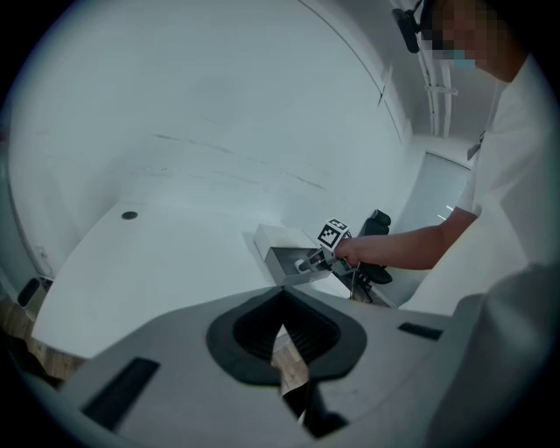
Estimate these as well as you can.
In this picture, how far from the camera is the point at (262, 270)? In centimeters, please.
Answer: Roughly 39.8 cm.
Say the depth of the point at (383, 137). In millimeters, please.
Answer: Maybe 948 mm.
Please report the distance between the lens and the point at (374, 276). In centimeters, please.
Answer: Maybe 133.7 cm.
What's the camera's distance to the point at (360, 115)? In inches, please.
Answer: Around 28.0 in.
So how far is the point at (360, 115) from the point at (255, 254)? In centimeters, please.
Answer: It's about 113.6 cm.
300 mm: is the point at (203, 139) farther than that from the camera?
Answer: Yes.
